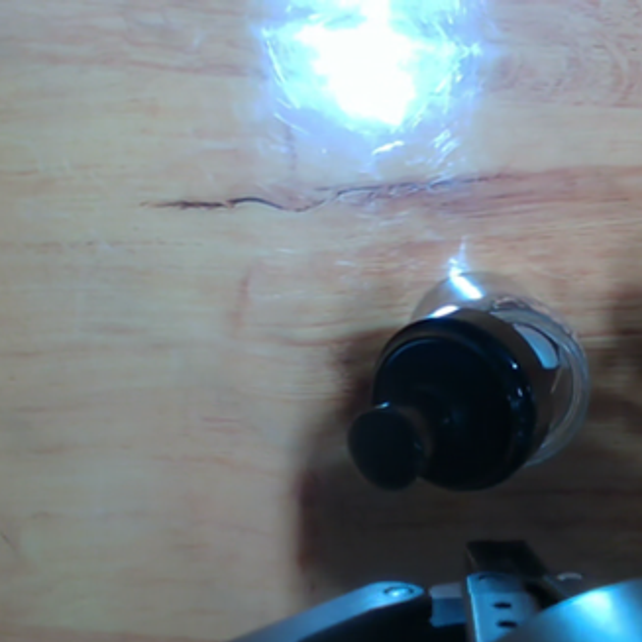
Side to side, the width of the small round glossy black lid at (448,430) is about 6 cm.
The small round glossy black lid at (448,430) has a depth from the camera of 29 cm.
